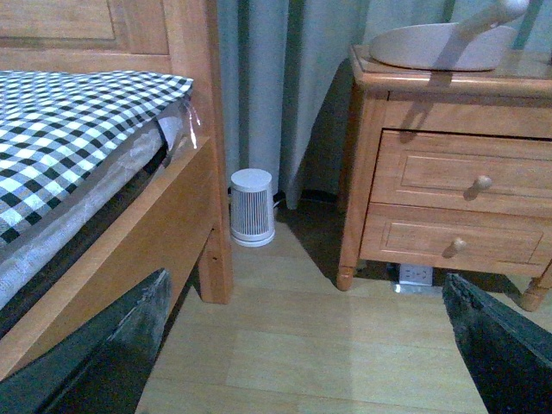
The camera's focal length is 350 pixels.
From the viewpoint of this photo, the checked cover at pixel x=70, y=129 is 29.4 cm away.
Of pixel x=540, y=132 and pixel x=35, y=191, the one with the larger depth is pixel x=540, y=132.
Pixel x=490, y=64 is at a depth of 55.5 cm.
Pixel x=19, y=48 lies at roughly 53.1 cm from the camera.
